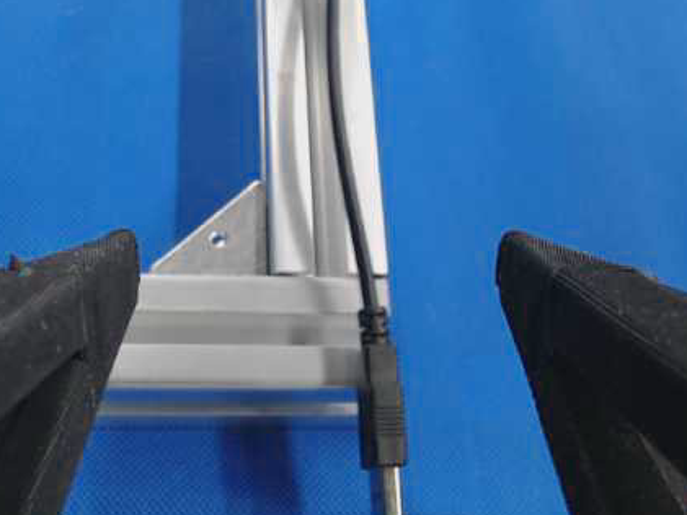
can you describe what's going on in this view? two dark gripper fingers come in from the left and right sides over a blue surface. between them there's a silver metal frame with a triangular bracket at the corner. a black cable with a connector on its end runs down over the frame.
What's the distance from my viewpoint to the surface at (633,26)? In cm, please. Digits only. 35.1
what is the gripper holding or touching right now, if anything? it doesn't look like it's holding anything, since the fingers are open with a gap on both sides.
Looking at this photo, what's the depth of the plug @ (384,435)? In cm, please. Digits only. 22.2
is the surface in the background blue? yes, the background surface is blue.
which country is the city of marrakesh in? marrakesh is in morocco.
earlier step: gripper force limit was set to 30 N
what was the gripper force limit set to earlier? 30 N
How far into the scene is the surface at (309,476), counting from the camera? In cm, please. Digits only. 25.7
